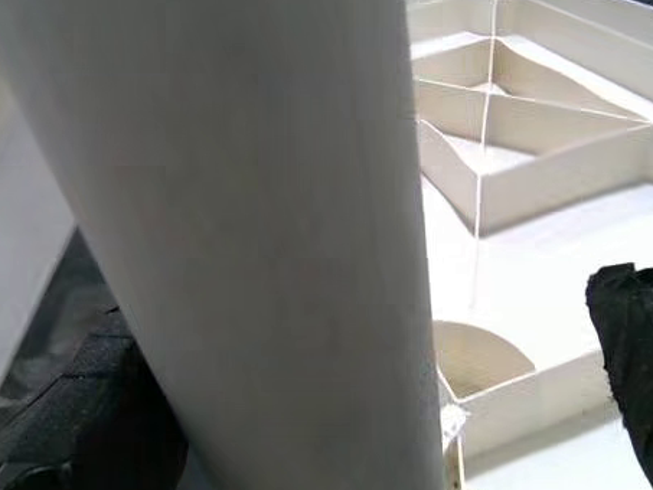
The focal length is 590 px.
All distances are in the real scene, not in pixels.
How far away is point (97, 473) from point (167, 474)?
1.4 cm

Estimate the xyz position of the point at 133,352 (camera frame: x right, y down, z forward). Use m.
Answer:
(-0.024, 0.013, 0.075)

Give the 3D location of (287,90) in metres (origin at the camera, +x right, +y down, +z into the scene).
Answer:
(-0.003, -0.013, 0.048)

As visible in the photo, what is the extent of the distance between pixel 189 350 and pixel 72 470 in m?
0.02

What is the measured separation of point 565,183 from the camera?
266 mm

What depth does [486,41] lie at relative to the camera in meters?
0.38

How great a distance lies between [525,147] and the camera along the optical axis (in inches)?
12.17

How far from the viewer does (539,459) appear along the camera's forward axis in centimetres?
16.5

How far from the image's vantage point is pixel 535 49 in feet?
1.47

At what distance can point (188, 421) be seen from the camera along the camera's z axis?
0.242 feet

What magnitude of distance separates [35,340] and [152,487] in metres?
0.23

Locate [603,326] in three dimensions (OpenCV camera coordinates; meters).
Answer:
(0.044, 0.013, 0.091)

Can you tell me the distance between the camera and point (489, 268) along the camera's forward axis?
0.24 metres

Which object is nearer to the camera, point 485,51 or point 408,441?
point 408,441

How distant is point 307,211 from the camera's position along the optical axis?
0.174 feet

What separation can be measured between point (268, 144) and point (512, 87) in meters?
0.36

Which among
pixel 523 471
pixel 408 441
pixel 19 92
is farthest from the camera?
pixel 523 471

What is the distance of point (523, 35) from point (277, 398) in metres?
0.48

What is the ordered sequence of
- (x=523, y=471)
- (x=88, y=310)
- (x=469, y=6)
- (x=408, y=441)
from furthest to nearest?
(x=469, y=6), (x=88, y=310), (x=523, y=471), (x=408, y=441)

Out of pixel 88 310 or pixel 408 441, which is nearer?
pixel 408 441

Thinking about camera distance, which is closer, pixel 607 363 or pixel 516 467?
pixel 607 363

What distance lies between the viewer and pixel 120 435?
7.0cm
